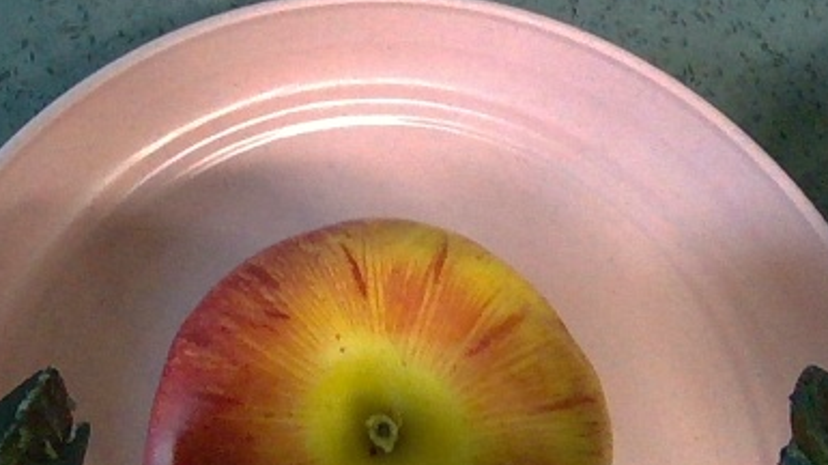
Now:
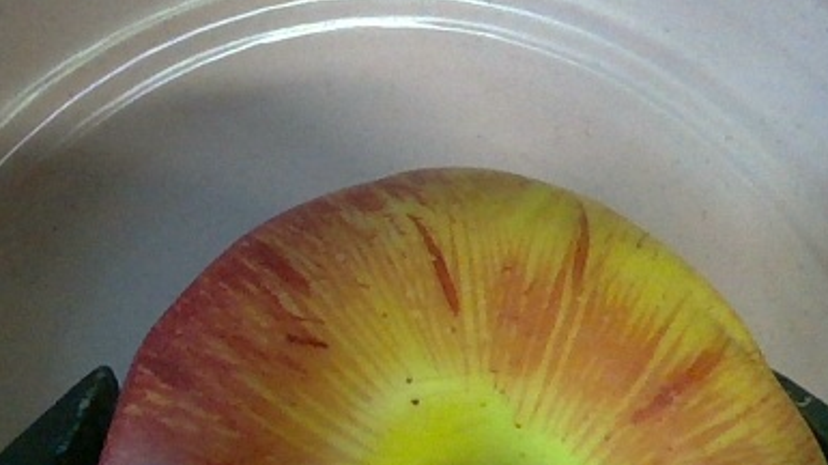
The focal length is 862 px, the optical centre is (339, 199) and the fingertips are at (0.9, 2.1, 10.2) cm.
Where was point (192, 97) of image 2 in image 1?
[231, 174]
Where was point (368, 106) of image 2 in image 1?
[361, 179]
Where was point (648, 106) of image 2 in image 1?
[567, 180]
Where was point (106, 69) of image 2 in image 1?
[169, 156]
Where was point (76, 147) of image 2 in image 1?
[148, 210]
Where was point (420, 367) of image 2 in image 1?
[344, 329]
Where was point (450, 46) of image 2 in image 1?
[423, 137]
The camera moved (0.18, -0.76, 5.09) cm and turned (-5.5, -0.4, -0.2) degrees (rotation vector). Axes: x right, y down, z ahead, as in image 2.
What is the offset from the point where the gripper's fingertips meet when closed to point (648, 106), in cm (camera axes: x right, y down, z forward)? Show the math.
Match in image 1: (567, 180)
Lens distortion: small
Without the rotation = (567, 180) rotated by (5.5, 0.4, 0.2) degrees = (575, 97)
Parallax in x = 575 - 648 = -73 px
Pixels from centre = 575 - 339 = 236 px
Depth = (focal length * move right - pixels from centre * move ahead) / parallax = (862 * 0.18 - 236 * 5.09) / (-73) = (155.16 - 1201.24) / (-73) = -1046.08 / (-73) = 14.3 cm
Right of the camera = (x - centre x) * depth / focal length = (648 - 339) * 14.3 / 862 = 5.1 cm
Down from the camera = (y - centre y) * depth / focal length = (106 - 199) * 14.3 / 862 = -1.5 cm
From the fingertips = (right, down, depth) - fingertips = (5.1, -1.5, 14.3) - (0.9, 2.1, 10.2) = (4.2, -3.6, 4.1) cm
Between the fingers? no
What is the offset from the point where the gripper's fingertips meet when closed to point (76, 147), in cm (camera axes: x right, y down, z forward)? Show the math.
Match in image 1: (148, 210)
Lens distortion: small
Without the rotation = (148, 210) rotated by (5.5, 0.4, 0.2) degrees = (154, 126)
Parallax in x = 154 - 76 = 78 px
Pixels from centre = 154 - 339 = -185 px
Depth = (focal length * move right - pixels from centre * move ahead) / parallax = (862 * 0.18 - (-185) * 5.09) / 78 = (155.16 - (-941.65)) / 78 = 1096.81 / 78 = 14.1 cm
Right of the camera = (x - centre x) * depth / focal length = (76 - 339) * 14.1 / 862 = -4.3 cm
Down from the camera = (y - centre y) * depth / focal length = (147 - 199) * 14.1 / 862 = -0.9 cm
From the fingertips = (right, down, depth) - fingertips = (-4.3, -0.9, 14.1) - (0.9, 2.1, 10.2) = (-5.2, -3.0, 3.9) cm
Between the fingers? no
